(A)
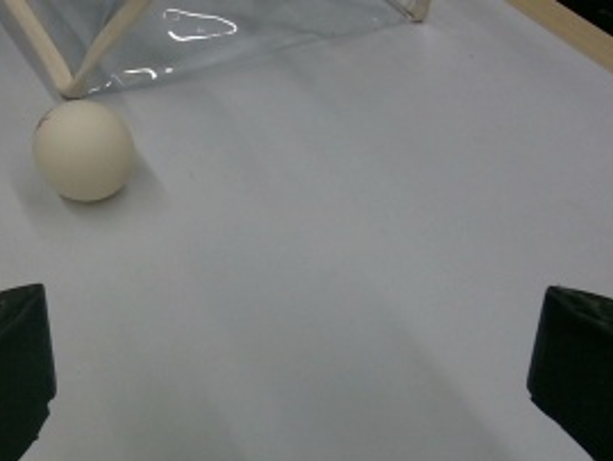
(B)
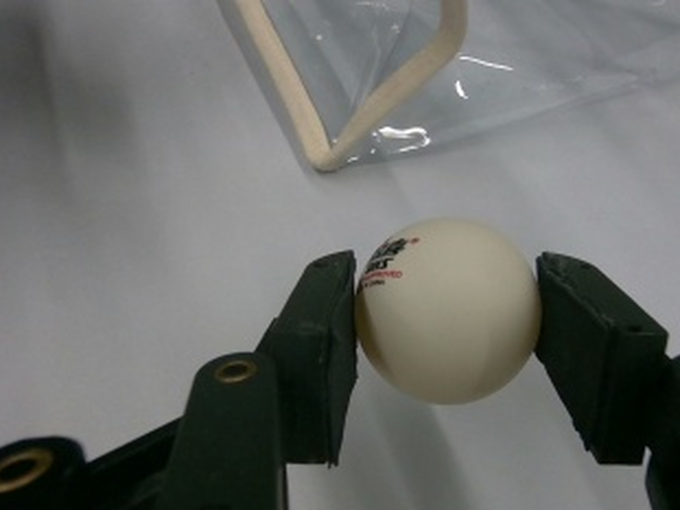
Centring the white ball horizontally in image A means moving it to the right.
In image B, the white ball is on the right.
